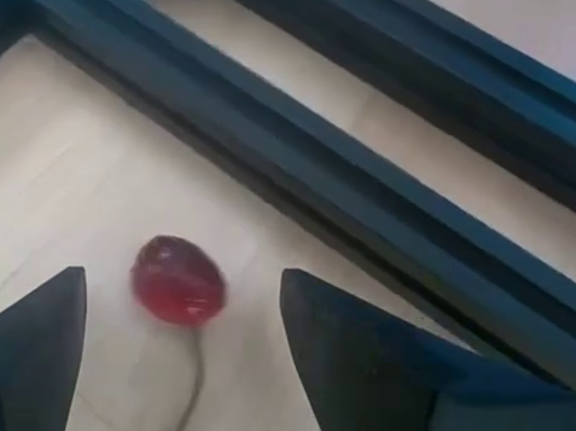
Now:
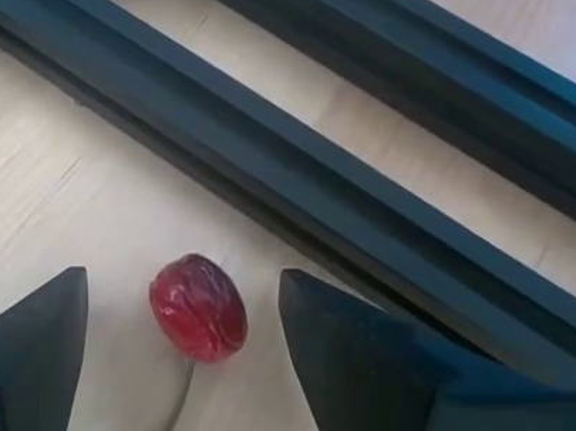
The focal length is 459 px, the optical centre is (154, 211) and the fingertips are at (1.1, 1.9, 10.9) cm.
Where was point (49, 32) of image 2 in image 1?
[106, 39]
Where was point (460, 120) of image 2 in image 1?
[484, 126]
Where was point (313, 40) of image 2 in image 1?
[347, 52]
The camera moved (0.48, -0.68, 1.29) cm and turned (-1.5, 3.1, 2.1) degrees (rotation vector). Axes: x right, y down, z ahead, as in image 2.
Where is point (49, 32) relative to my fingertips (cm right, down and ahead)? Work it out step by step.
In image 1: (106, 39)
Lens distortion: small
With the camera's turn undone = (106, 39) rotated by (1.5, -3.1, -2.1) degrees = (73, 26)
Disparity in x = 73 - 49 = 24 px
Pixels from centre = 73 - 154 = -81 px
Depth = (focal length * move right - pixels from centre * move ahead) / disparity = (459 * 0.48 - (-81) * 1.29) / 24 = (220.32 - (-104.49)) / 24 = 324.81 / 24 = 13.5 cm
Right of the camera = (x - centre x) * depth / focal length = (49 - 154) * 13.5 / 459 = -3.1 cm
Down from the camera = (y - centre y) * depth / focal length = (32 - 211) * 13.5 / 459 = -5.3 cm
Offset = (right, down, depth) - fingertips = (-3.1, -5.3, 13.5) - (1.1, 1.9, 10.9) = (-4.2, -7.2, 2.6) cm
Would closing now pinch that exact spot? no
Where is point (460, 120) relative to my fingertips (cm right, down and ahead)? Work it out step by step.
In image 1: (484, 126)
Lens distortion: small, but the shift is too small to rely on once the turn is undone
Depth ~ 13.9 cm
Right of the camera = (x - centre x) * depth / focal length = (460 - 154) * 13.9 / 459 = 9.3 cm
Down from the camera = (y - centre y) * depth / focal length = (120 - 211) * 13.9 / 459 = -2.8 cm
Offset = (right, down, depth) - fingertips = (9.3, -2.8, 13.9) - (1.1, 1.9, 10.9) = (8.2, -4.7, 3.0) cm
Would closing now pinch that exact spot? no
